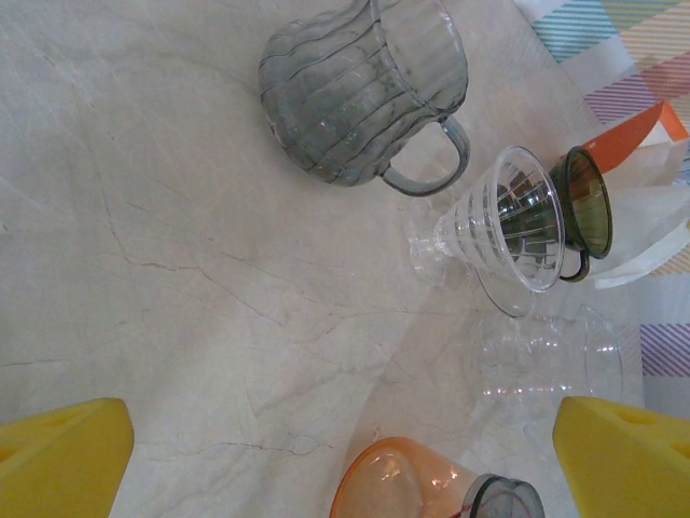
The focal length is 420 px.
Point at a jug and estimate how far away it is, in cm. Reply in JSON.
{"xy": [356, 78], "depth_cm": 21.7}
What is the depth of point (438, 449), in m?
0.324
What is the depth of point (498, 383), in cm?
38.9
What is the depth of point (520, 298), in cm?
31.7
